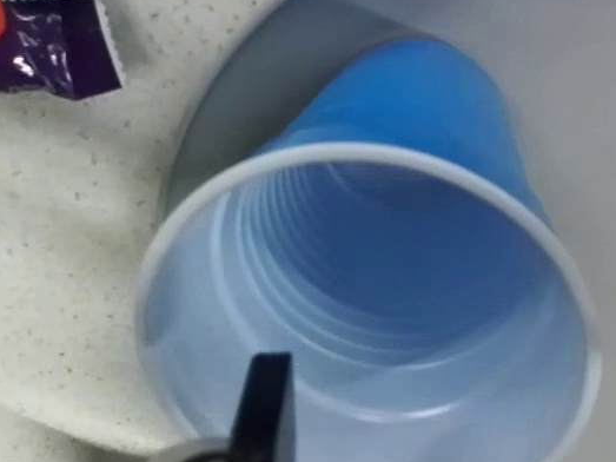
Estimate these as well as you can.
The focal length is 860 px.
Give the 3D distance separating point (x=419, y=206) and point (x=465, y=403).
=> 3.0 in.
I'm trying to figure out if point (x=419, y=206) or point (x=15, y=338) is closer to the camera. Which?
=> Point (x=419, y=206).
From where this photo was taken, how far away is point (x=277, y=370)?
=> 5.8 in.
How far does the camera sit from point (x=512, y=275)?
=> 8.5 in.
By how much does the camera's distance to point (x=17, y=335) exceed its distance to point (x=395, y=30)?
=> 3.9 in.
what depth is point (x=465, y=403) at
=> 8.0 in.
